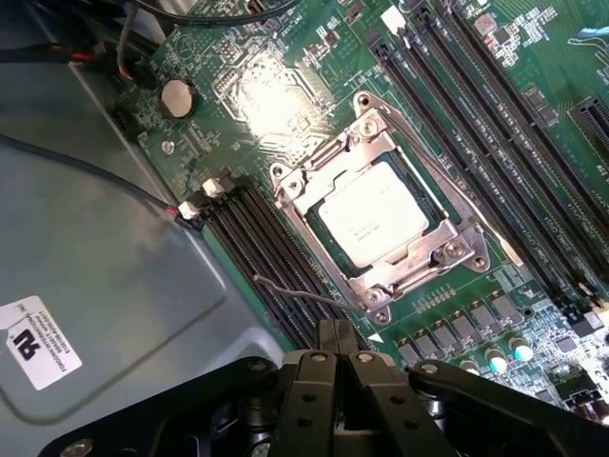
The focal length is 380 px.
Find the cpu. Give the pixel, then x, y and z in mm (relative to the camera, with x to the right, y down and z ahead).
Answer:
(373, 214), at (33, -9, 180)

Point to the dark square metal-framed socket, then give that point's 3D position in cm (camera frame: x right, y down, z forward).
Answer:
(447, 251), at (6.7, 0.9, 17.3)

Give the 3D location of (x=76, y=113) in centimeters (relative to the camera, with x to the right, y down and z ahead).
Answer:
(-12.3, -6.4, 20.1)

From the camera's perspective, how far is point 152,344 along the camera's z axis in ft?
0.521

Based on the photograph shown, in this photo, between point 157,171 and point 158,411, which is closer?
point 158,411

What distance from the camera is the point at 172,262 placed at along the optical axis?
197 mm

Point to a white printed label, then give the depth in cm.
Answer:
(38,341), 12.5 cm

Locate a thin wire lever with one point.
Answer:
(296, 294)

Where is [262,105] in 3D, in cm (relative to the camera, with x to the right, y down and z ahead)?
(-2.2, -6.6, 19.5)

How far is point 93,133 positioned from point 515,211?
217 mm

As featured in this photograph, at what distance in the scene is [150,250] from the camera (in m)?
0.189

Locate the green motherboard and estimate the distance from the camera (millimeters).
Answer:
(286,95), 189 millimeters

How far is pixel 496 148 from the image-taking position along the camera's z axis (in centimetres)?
16.2

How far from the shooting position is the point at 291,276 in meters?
0.204

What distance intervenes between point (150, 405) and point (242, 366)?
0.027m

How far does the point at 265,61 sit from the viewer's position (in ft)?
0.620

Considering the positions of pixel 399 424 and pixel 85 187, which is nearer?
pixel 399 424

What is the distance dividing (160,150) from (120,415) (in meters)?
0.171

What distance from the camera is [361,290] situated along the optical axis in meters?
0.190

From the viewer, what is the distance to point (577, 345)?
6.73 inches

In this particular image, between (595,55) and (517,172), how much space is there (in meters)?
0.052

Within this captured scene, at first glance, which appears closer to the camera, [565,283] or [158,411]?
[158,411]
